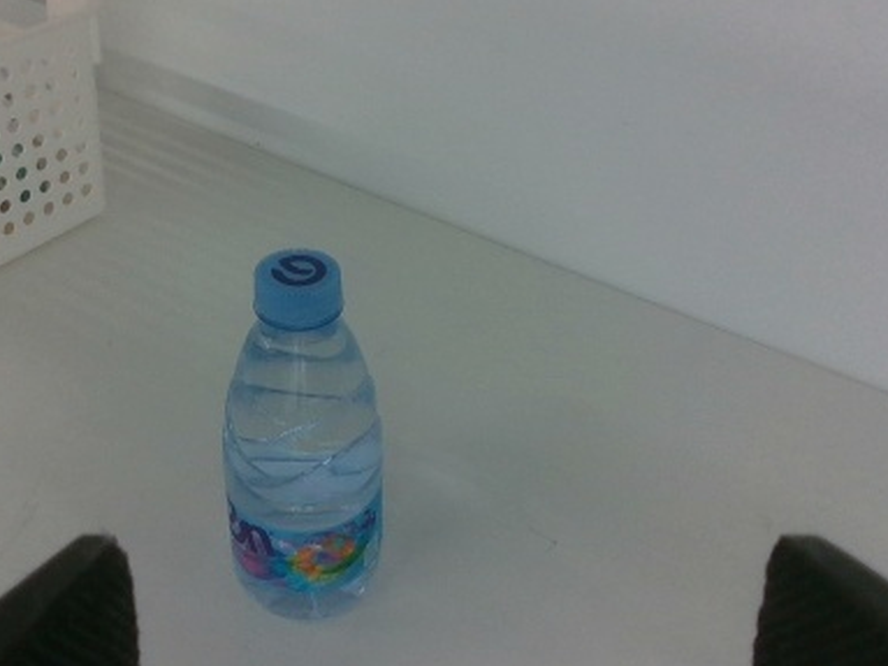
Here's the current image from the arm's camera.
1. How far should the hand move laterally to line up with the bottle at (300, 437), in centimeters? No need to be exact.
4 left
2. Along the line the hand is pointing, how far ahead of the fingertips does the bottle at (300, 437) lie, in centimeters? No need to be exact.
25
